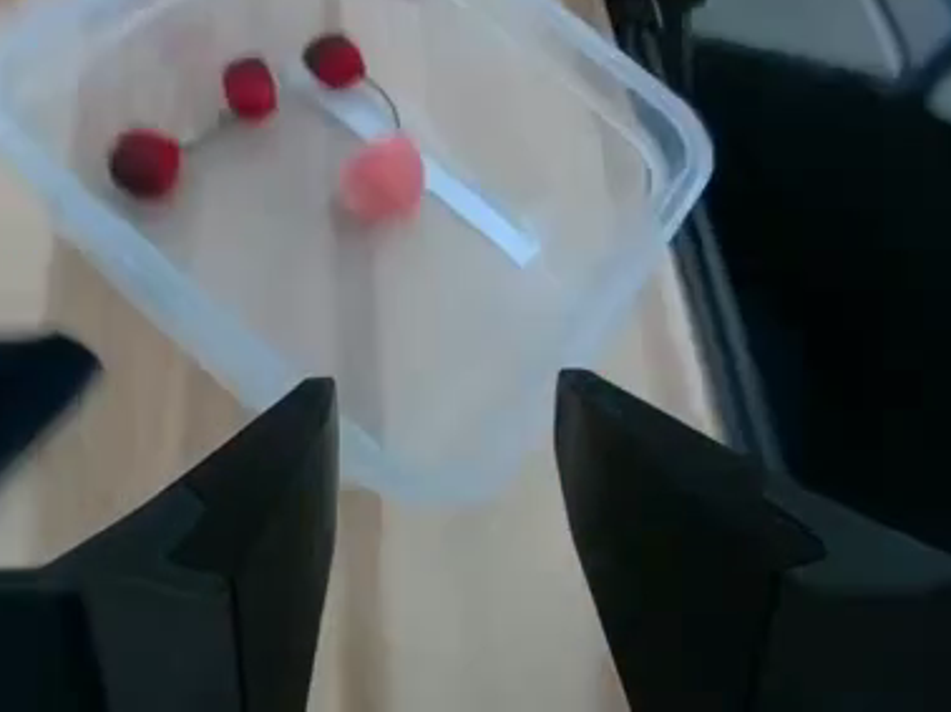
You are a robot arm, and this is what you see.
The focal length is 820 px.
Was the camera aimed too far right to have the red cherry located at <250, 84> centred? yes
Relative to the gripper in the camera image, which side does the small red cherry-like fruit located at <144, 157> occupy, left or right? left
